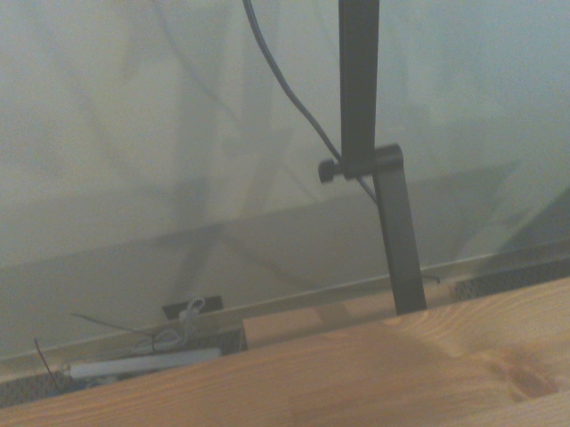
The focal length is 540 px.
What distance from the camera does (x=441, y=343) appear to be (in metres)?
0.447

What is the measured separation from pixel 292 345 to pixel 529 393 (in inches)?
7.41

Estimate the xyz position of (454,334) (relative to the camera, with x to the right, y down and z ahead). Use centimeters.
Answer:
(14.3, 9.5, 45.1)

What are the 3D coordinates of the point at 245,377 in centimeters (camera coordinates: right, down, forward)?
(-3.0, 12.8, 43.6)

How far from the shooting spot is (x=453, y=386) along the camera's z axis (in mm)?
428

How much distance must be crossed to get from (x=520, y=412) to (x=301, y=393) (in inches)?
6.61

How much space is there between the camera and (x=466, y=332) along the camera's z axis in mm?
452

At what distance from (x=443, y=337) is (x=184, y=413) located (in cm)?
21.7

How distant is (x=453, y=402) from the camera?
421 mm

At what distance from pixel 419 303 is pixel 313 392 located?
0.131 meters

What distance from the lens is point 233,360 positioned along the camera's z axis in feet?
1.459

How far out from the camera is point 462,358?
43.9 centimetres

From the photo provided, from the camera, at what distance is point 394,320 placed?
0.459 meters

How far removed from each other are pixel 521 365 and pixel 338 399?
150mm

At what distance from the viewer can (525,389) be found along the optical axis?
0.426 metres

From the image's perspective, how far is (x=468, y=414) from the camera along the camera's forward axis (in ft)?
1.364

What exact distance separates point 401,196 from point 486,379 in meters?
0.164

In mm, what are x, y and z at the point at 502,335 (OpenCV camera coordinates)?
(182, 96, 449)
